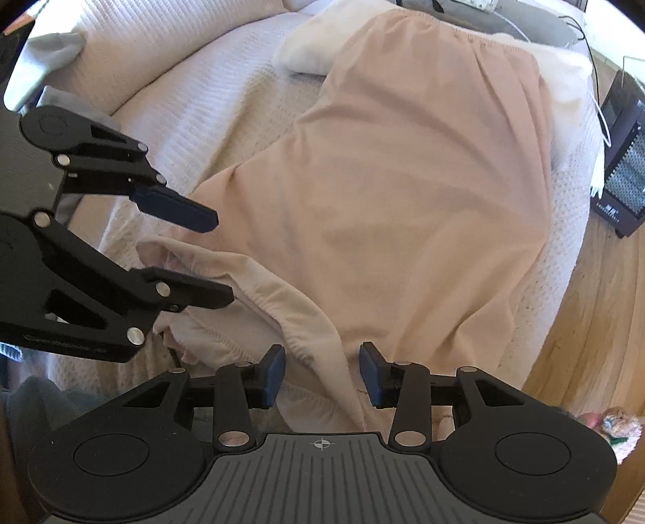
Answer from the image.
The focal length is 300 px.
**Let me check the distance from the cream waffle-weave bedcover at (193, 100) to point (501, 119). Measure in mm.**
Around 367 millimetres.

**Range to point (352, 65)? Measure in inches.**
Around 8.6 inches.

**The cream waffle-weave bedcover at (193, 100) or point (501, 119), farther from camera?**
The cream waffle-weave bedcover at (193, 100).

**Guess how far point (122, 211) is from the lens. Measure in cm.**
Around 26.5 centimetres.

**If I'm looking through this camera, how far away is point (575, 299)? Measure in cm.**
Around 53.6 centimetres.

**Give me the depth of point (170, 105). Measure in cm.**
Around 33.0 centimetres.

